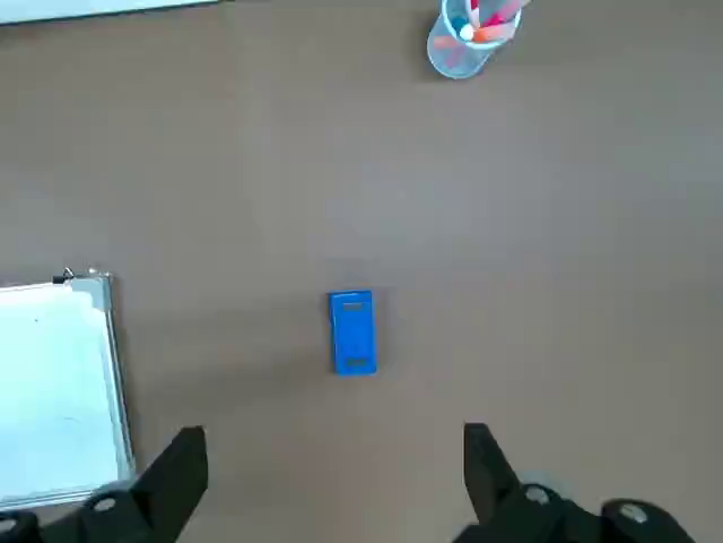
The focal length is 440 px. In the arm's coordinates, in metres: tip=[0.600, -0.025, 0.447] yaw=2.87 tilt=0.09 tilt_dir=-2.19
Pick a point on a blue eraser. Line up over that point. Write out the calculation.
Blue eraser: at (350, 306)
Spot straight below the gripper: (348, 305)
Offset right in the image ~ 0.003 m
Offset up in the image ~ 0.000 m
Image right, in the arm's axes = (cos(yaw), sin(yaw)) = (cos(2.87), sin(2.87)) = (-0.963, 0.268)
Image up, in the arm's axes = (-sin(yaw), cos(yaw)) = (-0.268, -0.963)
Move = offset right * image right + offset up * image up = 0.003 * (-0.963, 0.268) + 0.000 * (-0.268, -0.963) = (-0.003, 0.001) m
Target = tip + move = (0.600, -0.025) + (-0.003, 0.001) = (0.597, -0.024) m
Distance to move = sqrt((-0.003)**2 + 0.001**2) = 0.003 m
Lined up already (within 0.02 m)? 0.003 < 0.02, so yes
